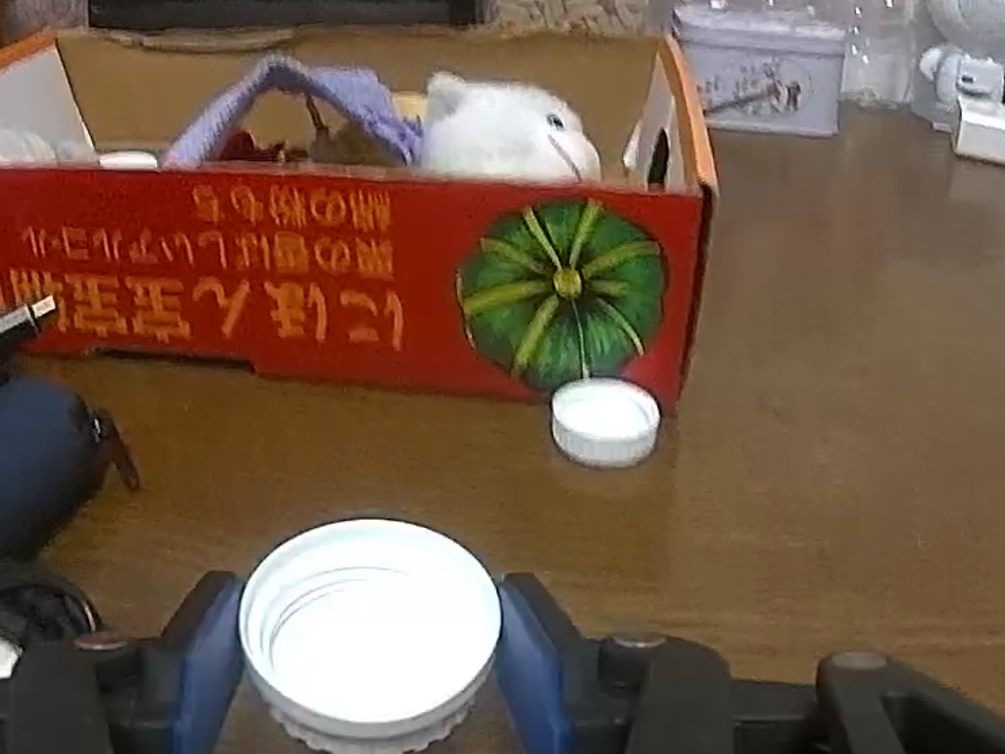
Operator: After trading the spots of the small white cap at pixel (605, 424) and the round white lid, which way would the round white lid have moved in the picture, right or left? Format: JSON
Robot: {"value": "right"}
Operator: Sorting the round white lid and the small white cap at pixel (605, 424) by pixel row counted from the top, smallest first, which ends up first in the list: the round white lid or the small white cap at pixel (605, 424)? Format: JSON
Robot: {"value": "the small white cap"}
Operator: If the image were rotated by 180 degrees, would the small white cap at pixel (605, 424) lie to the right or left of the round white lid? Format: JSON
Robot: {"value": "left"}
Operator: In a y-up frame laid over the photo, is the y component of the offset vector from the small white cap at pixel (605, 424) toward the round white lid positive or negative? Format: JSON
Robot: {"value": "negative"}
